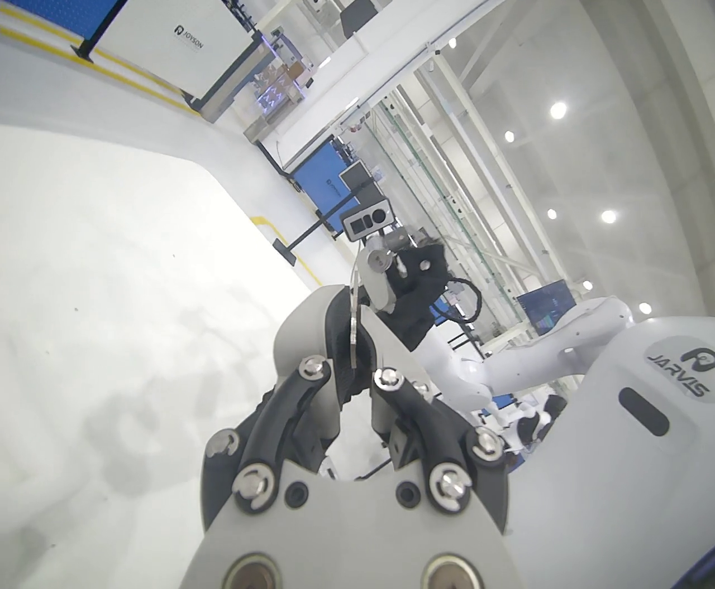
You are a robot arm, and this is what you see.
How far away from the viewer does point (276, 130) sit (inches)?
I'd estimate 163.1 in.
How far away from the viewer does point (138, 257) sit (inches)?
I'd estimate 13.4 in.
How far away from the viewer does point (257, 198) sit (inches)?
I'd estimate 121.9 in.
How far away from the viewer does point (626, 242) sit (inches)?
I'd estimate 161.8 in.
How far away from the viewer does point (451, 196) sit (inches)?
I'd estimate 229.2 in.
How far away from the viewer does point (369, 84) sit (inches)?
I'd estimate 147.6 in.
